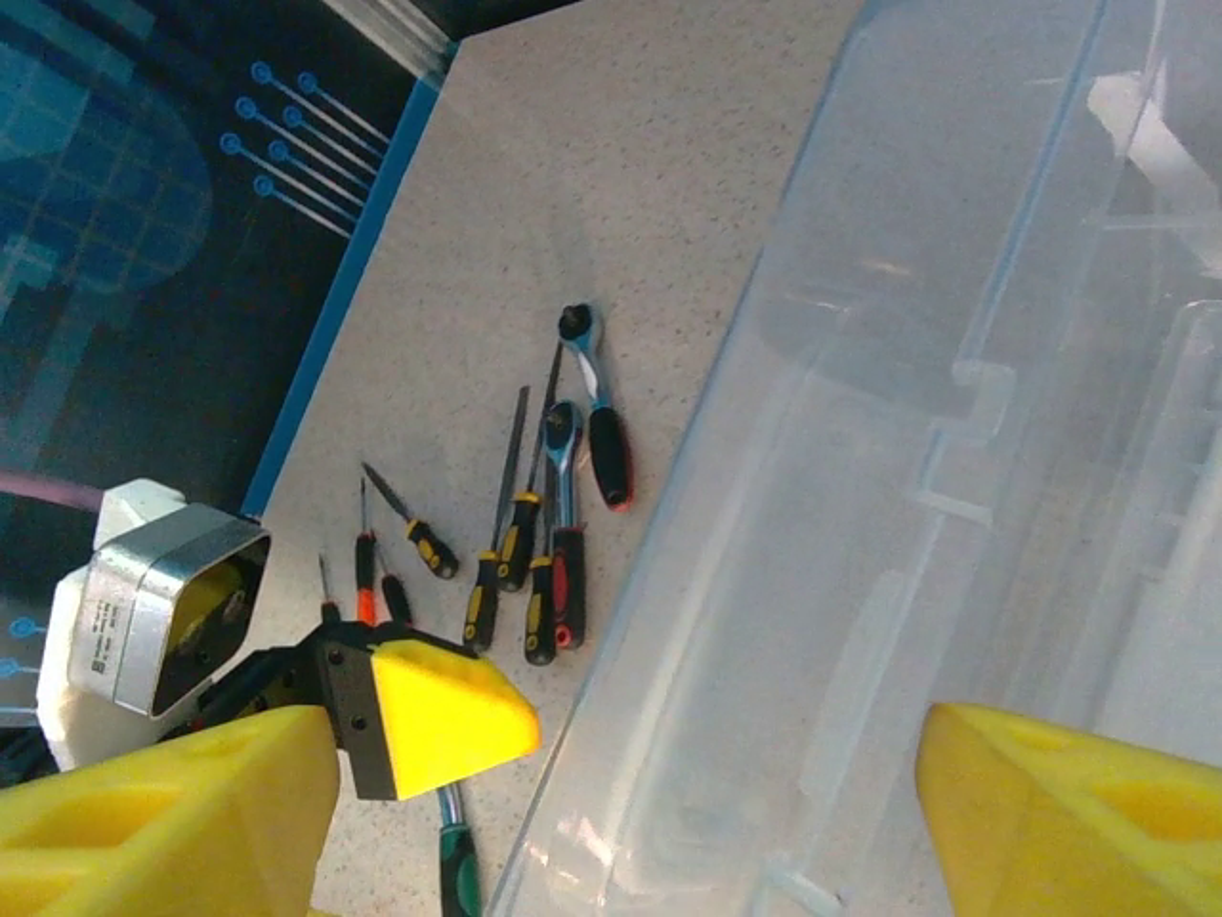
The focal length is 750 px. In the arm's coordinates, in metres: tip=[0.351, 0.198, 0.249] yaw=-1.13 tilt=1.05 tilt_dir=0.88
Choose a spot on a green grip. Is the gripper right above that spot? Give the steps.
Green grip: pixel (461, 870)
Spot straight below the gripper: (1025, 785)
Gap right in the picture ≈ -0.286 m
Gap up in the picture ≈ -0.034 m
Picture right, in the arm's axes = (cos(yaw), sin(yaw)) = (cos(-1.13), sin(-1.13)) = (0.427, -0.904)
Picture up, in the arm's axes = (-sin(yaw), cos(yaw)) = (0.904, 0.427)
Move = gap right × picture right + gap up × picture up = -0.286 × (0.427, -0.904) + (-0.034) × (0.904, 0.427) = (-0.153, 0.244) m
New position = tip + move = (0.351, 0.198) + (-0.153, 0.244) = (0.198, 0.442) m
Distance to move = √((-0.153)² + 0.244²) = 0.288 m
Lined up (within 0.02 m)? 0.288 ≥ 0.02, so no
